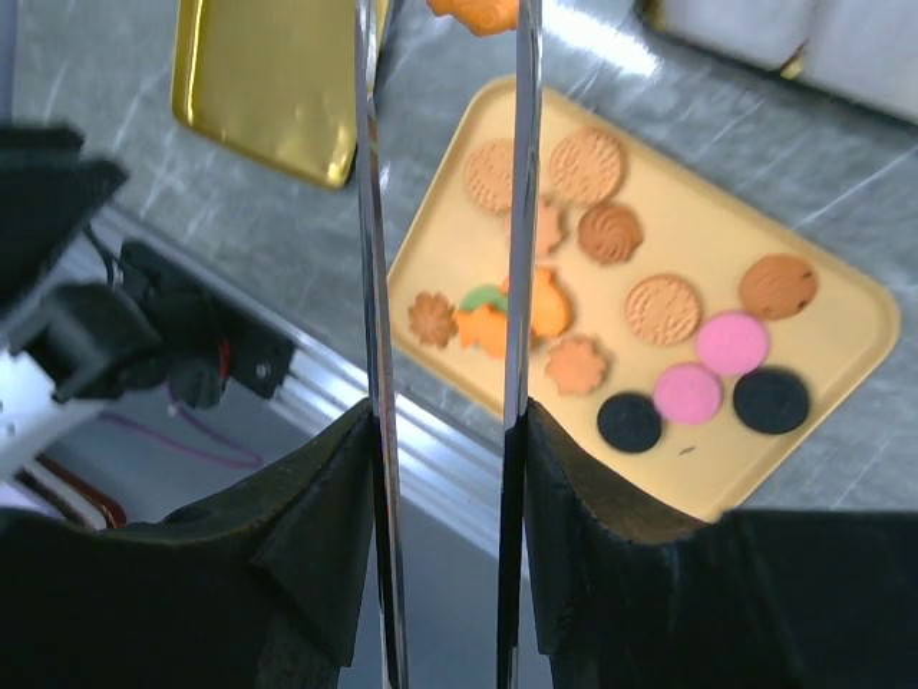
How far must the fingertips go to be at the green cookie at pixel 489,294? 27.5 centimetres
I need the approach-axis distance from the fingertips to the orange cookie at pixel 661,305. 17.8 centimetres
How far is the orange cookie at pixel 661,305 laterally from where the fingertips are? 13.1 centimetres to the right
